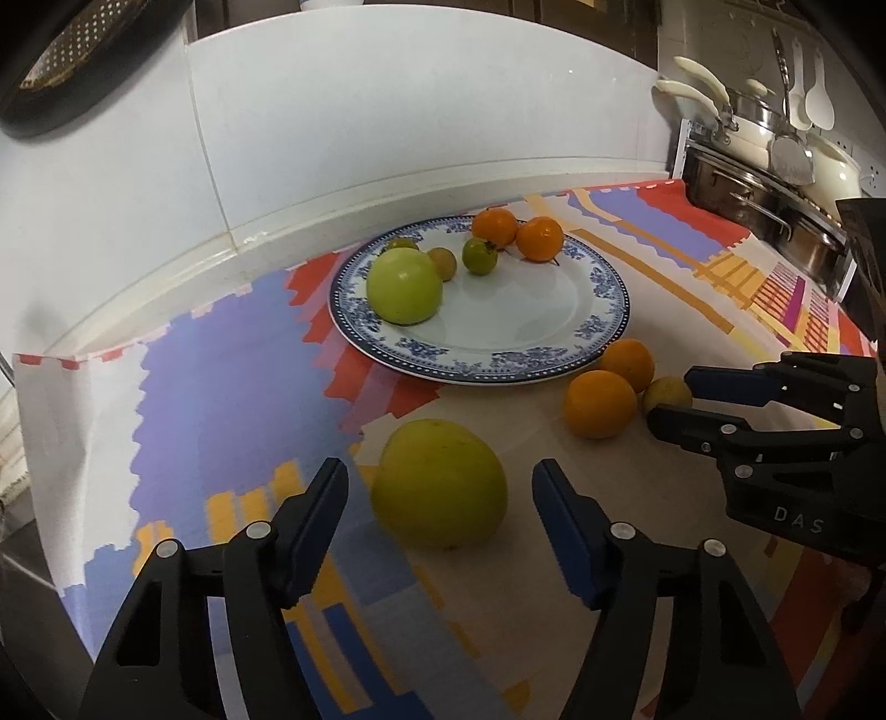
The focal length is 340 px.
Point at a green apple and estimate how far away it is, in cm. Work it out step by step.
Location: (403, 285)
Edges: (365, 286), (442, 286)
Apparent size = 442 - 365 = 77 px
True size ~ 4.8 cm
Distance = focal length * true size / apparent size = 340 * 4.8 / 77 = 21.2 cm
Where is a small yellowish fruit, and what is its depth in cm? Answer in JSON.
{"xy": [668, 395], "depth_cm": 14.3}
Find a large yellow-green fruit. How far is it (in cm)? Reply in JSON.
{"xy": [439, 489], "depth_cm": 9.8}
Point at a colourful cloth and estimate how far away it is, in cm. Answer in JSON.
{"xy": [221, 399], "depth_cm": 18.6}
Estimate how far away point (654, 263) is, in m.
0.28
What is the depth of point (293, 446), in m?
0.16
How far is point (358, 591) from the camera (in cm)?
11.3
